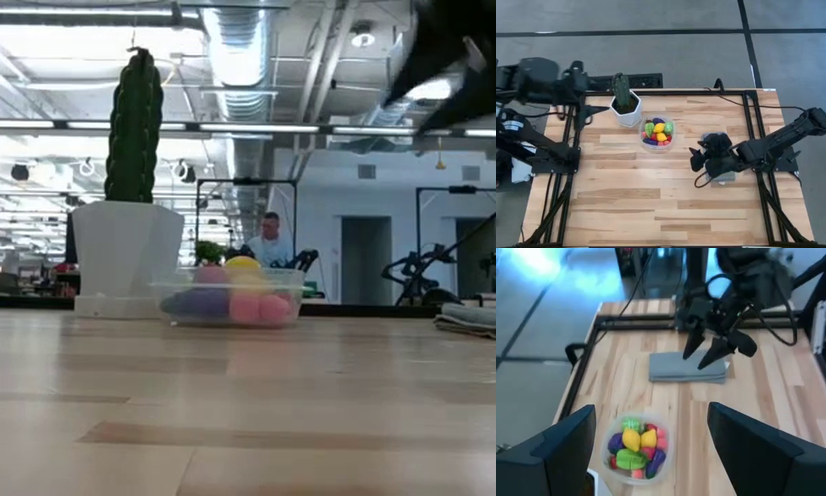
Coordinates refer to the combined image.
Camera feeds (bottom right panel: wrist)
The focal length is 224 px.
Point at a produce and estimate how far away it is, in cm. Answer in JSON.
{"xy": [635, 447], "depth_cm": 52.6}
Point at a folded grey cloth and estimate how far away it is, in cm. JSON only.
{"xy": [689, 366], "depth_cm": 70.4}
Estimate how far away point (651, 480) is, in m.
0.500
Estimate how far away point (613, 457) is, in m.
0.542
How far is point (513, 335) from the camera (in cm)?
237.8
